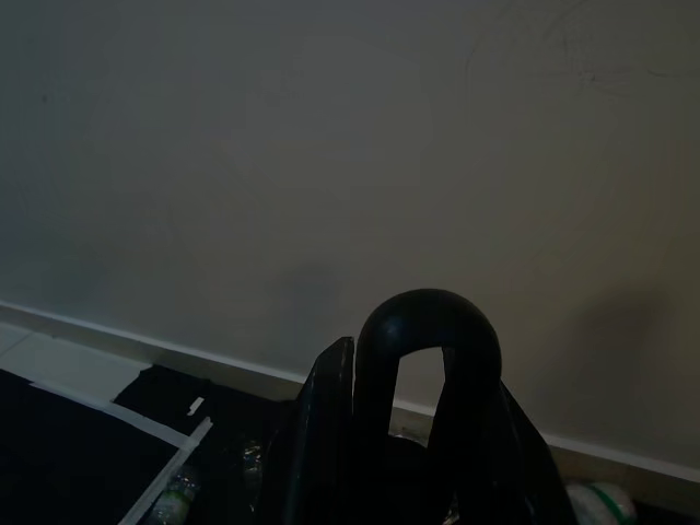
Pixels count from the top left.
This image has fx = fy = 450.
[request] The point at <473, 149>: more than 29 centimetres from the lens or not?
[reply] yep
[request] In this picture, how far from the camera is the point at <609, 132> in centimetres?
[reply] 47.8 centimetres
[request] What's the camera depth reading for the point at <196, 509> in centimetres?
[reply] 83.0 centimetres
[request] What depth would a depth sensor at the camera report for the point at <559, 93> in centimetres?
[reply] 47.7 centimetres
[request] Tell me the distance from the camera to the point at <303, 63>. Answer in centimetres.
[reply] 57.1 centimetres
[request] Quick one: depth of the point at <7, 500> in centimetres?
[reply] 89.3 centimetres
